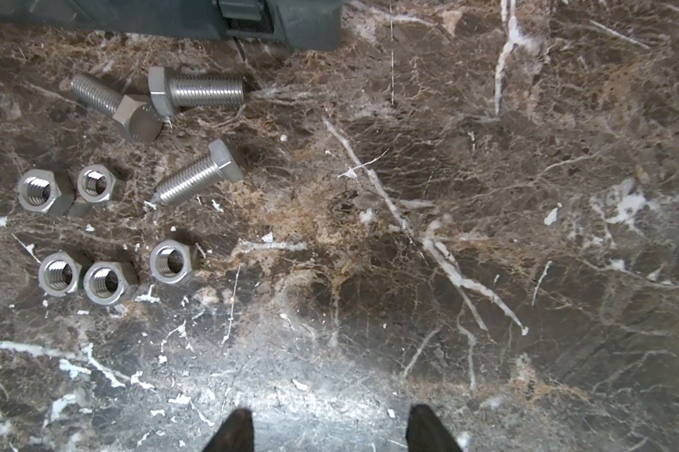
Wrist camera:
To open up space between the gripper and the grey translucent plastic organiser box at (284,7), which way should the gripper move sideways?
right
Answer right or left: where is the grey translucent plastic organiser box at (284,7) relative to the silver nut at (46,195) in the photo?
right
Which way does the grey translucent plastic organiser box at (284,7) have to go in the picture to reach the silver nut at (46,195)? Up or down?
down
